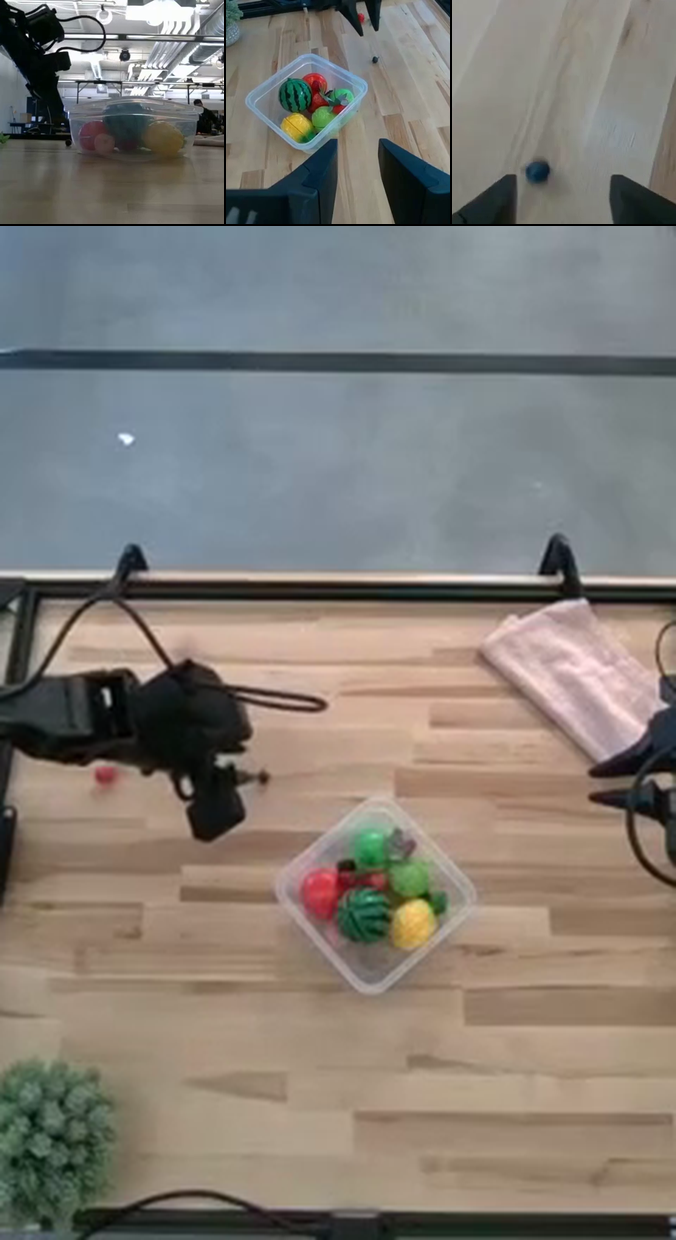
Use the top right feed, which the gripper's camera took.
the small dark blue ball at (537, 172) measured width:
0.015 metres
